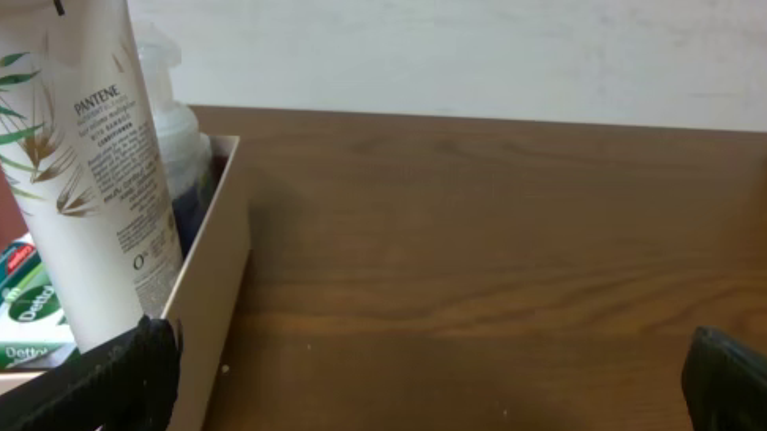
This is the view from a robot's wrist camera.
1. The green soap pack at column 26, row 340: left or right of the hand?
left
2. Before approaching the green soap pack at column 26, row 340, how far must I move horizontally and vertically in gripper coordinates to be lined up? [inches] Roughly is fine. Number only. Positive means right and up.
(-8, -4)
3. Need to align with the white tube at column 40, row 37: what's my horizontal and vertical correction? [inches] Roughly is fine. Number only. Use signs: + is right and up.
(-5, 2)
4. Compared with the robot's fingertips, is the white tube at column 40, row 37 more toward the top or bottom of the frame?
top
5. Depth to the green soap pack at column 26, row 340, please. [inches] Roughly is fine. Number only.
10
